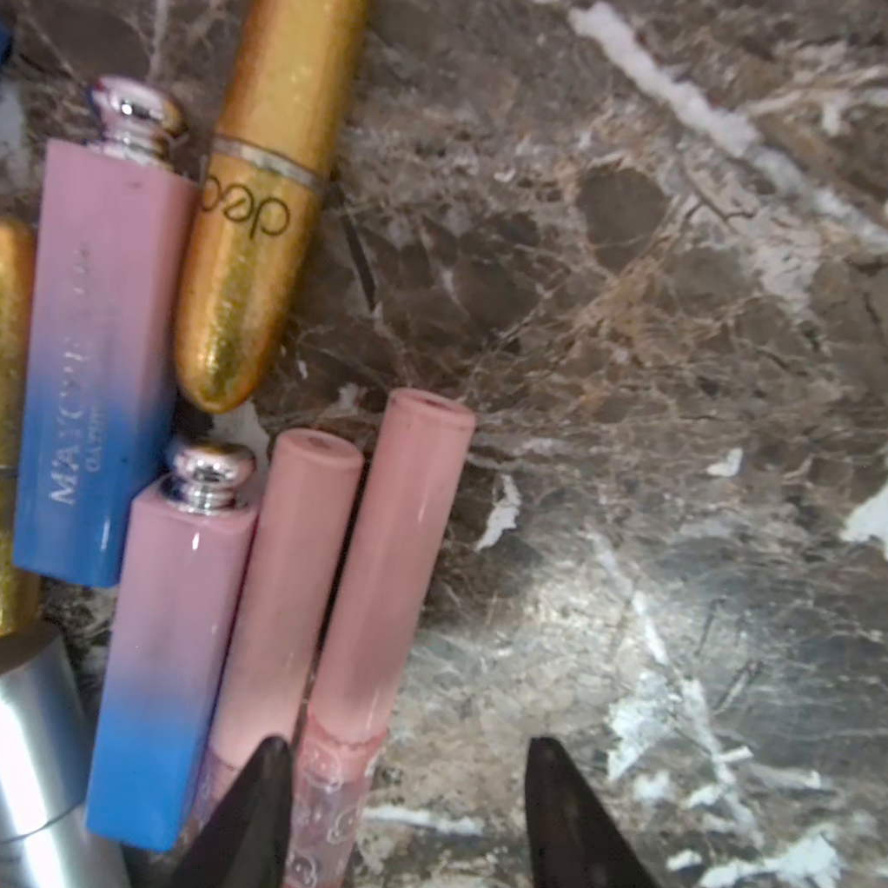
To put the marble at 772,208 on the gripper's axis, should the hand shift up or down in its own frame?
up

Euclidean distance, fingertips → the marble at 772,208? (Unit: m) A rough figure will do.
0.11 meters

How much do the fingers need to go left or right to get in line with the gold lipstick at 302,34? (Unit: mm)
16 millimeters left

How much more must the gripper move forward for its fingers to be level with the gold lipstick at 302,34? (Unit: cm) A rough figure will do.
4 centimeters

